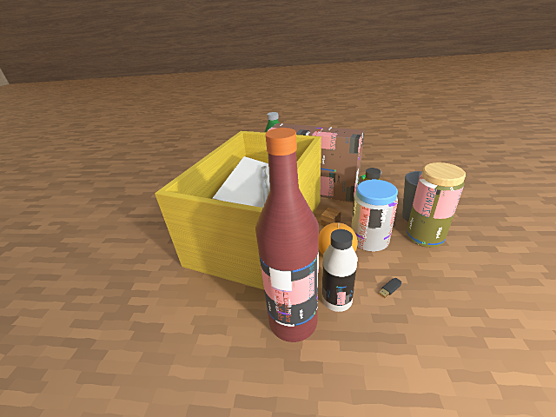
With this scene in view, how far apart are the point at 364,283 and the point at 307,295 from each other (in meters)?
0.172

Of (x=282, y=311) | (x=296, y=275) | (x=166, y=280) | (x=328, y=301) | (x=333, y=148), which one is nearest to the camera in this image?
(x=296, y=275)

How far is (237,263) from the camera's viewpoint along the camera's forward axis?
0.482 m

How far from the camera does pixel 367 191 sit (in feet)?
1.654

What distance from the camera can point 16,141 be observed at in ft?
4.291

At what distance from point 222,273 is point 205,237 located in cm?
8.3

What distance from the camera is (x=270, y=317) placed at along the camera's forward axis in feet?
1.338

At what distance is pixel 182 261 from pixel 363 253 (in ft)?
1.155

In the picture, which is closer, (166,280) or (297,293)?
(297,293)

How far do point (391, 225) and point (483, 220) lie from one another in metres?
0.248

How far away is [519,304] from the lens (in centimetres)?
43.7

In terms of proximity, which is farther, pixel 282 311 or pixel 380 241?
pixel 380 241

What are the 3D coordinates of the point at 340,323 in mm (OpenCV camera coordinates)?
(95, 176, 432)

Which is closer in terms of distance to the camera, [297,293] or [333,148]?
[297,293]

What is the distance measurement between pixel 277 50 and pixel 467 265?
2579mm

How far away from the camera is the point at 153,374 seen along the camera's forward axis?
1.274 ft

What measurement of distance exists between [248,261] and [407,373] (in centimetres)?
27.2

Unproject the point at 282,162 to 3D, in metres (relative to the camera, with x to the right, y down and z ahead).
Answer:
(0.005, -0.045, 0.276)

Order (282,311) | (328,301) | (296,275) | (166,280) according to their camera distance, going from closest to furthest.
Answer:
(296,275) → (282,311) → (328,301) → (166,280)

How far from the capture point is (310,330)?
0.412 metres

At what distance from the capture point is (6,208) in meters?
0.799

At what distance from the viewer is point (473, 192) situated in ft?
2.292

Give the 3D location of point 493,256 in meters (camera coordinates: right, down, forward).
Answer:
(0.398, 0.089, 0.521)
